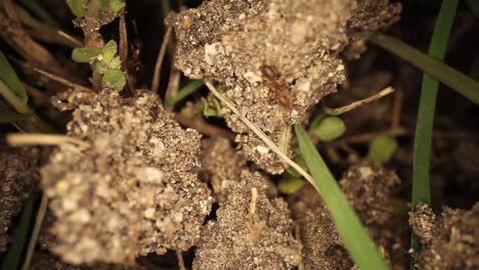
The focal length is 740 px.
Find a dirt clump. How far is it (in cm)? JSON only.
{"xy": [124, 181], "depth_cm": 7.1}
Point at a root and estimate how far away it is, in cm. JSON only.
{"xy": [259, 133], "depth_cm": 7.8}
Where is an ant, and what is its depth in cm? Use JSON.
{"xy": [276, 85], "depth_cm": 7.5}
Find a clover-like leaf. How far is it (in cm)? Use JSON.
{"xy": [85, 54], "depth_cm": 7.7}
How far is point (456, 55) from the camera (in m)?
0.10
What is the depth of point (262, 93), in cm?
7.6
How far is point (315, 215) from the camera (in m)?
0.08
